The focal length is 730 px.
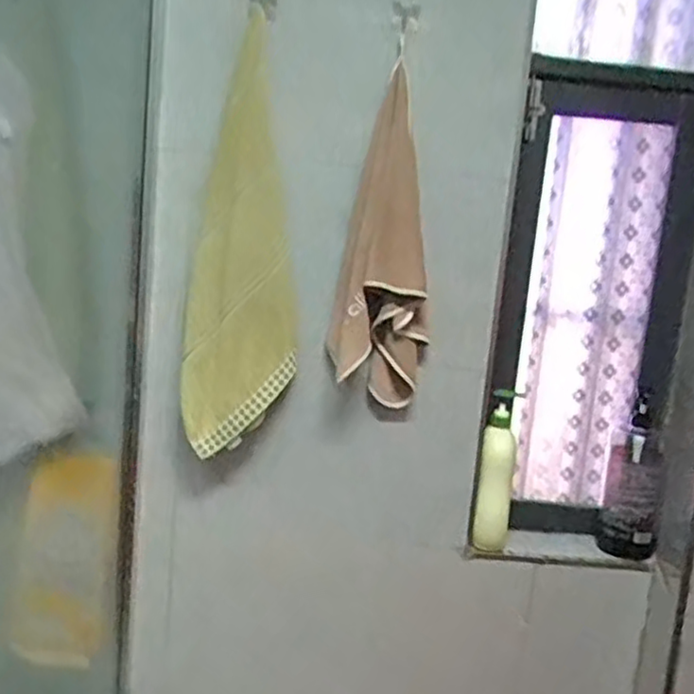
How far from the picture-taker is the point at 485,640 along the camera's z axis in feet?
4.316

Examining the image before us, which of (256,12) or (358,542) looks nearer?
(256,12)

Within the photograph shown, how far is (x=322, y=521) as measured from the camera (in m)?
1.256

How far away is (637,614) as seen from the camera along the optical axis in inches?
48.69

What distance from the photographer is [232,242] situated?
1.077 m

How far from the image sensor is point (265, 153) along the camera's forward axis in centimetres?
104.1

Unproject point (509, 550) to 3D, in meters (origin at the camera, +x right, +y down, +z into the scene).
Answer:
(0.272, 0.341, 1.230)

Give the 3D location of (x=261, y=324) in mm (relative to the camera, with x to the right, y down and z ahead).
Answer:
(-125, -33, 1075)

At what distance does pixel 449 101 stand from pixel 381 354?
0.388m

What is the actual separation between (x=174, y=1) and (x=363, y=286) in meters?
0.485

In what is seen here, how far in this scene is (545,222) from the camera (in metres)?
1.169

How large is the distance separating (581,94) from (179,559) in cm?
100.4

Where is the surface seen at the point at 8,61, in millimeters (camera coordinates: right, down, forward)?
(-476, -401, 1033)

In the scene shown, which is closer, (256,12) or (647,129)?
(256,12)

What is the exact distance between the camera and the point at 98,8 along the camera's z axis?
3.386 feet

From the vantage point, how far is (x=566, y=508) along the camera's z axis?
1.296 metres

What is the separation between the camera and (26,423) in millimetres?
1080

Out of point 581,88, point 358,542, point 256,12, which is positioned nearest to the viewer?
point 256,12

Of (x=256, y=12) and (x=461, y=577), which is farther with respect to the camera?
(x=461, y=577)

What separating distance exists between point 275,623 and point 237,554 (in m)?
0.159

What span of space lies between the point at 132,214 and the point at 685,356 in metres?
0.900

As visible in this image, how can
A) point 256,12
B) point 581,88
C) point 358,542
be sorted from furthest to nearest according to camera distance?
point 358,542 > point 581,88 > point 256,12

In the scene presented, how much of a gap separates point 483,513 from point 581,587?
20.6cm
